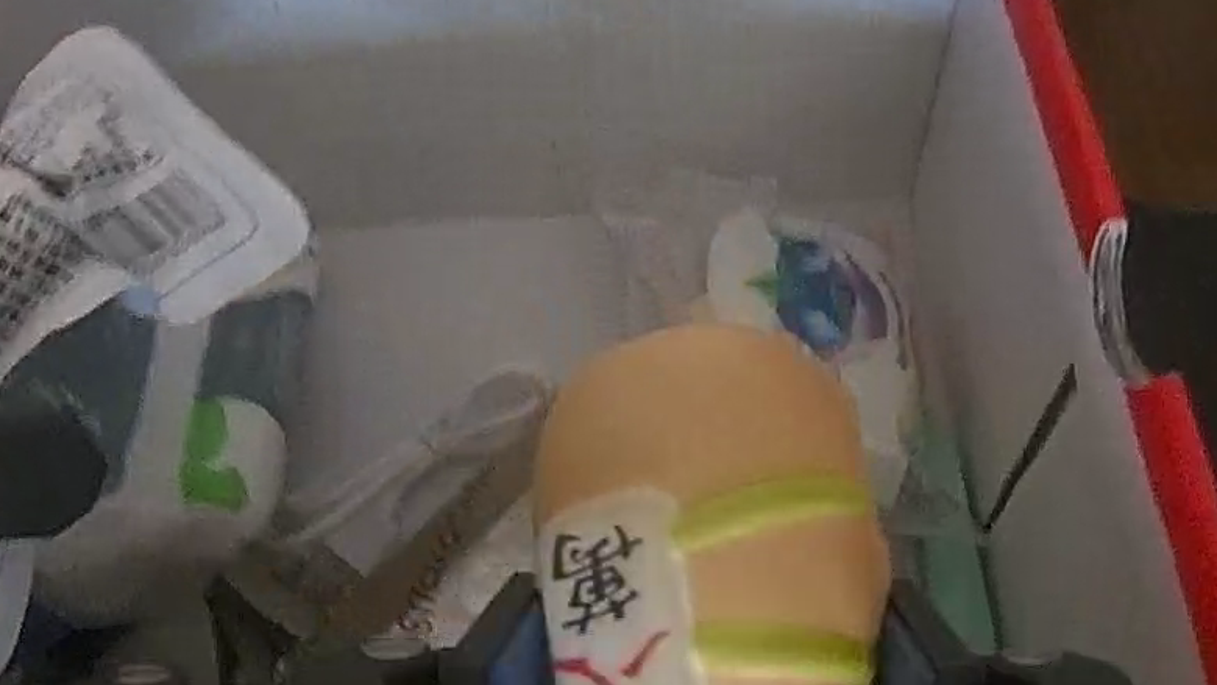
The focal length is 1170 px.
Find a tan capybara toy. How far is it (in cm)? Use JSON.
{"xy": [712, 564], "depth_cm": 11.5}
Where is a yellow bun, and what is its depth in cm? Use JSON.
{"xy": [712, 409], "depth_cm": 12.8}
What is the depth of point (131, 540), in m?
0.18
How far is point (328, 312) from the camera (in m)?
0.28
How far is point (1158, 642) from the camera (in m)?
0.16
